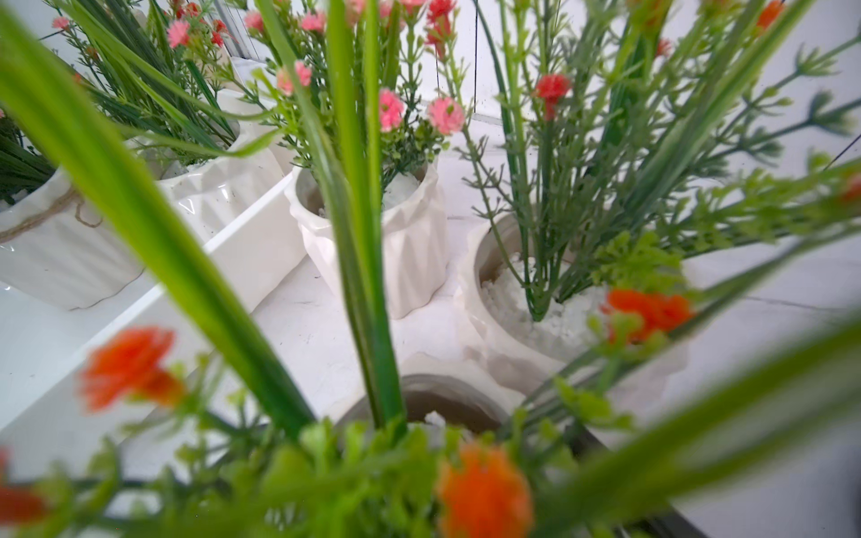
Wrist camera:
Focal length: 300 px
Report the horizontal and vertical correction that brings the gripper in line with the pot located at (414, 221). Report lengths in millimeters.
3mm left and 40mm up.
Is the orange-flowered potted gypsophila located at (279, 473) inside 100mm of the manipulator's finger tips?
Yes.
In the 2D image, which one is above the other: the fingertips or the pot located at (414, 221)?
The pot located at (414, 221).
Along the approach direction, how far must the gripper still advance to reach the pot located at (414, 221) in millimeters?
About 83mm.
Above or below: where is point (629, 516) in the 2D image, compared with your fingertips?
Below.
